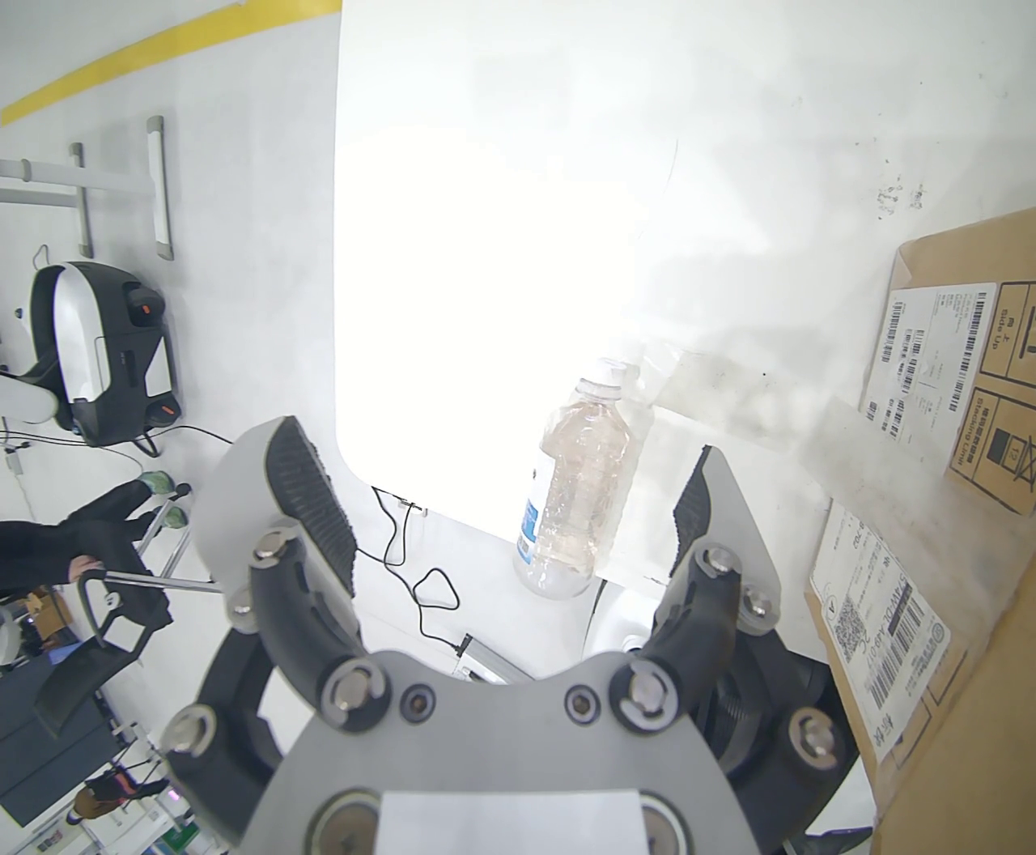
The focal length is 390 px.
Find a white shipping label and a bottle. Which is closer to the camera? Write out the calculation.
White shipping label: at (890, 640), depth: about 14.6 cm
Bottle: at (577, 476), depth: about 27.8 cm
Comparison: 14.6 < 27.8
Answer: white shipping label
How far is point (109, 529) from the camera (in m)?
1.268
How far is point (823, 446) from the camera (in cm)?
24.5
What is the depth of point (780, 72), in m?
0.199
